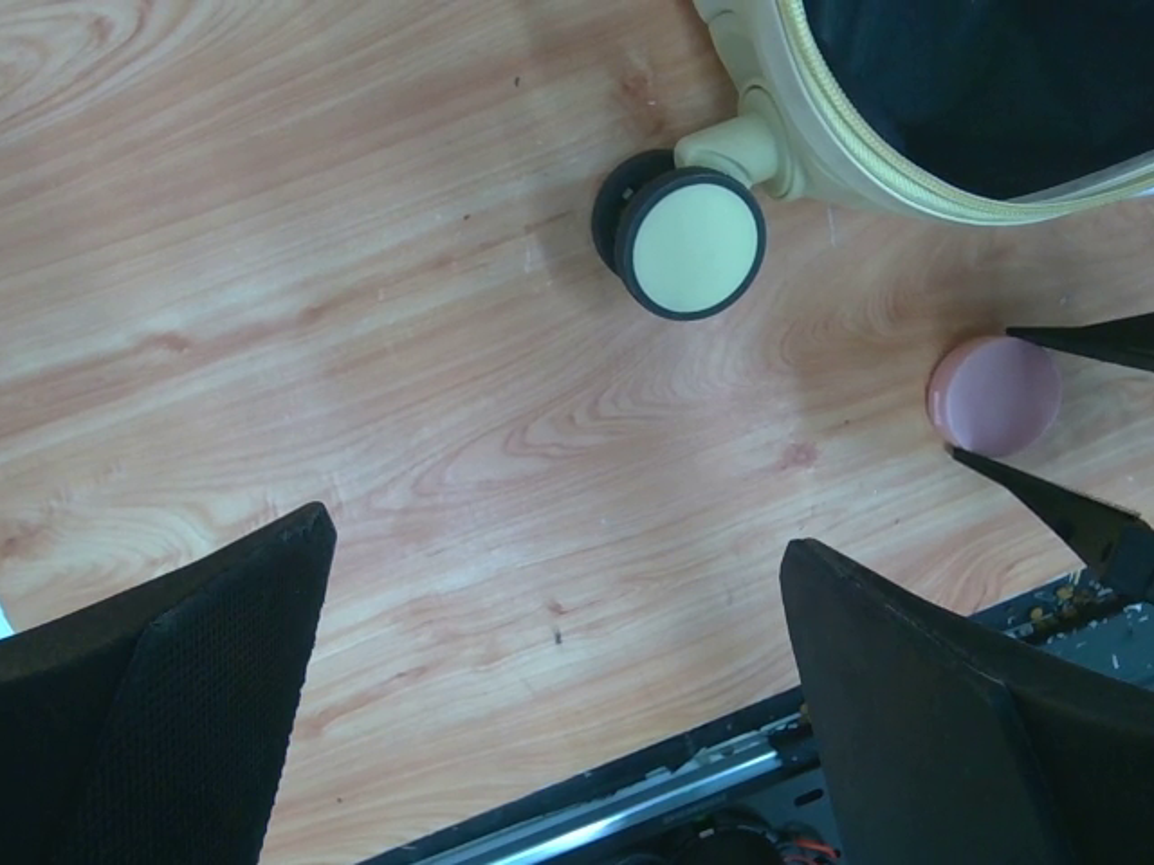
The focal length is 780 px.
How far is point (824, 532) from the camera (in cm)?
36.9
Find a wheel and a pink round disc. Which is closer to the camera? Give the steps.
Wheel: pixel (680, 229), depth ≈ 27.1 cm
Pink round disc: pixel (992, 391), depth ≈ 34.6 cm
Compare the depths: 27.1 < 34.6
Closer: wheel
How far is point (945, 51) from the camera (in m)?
0.309
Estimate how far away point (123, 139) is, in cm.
28.8
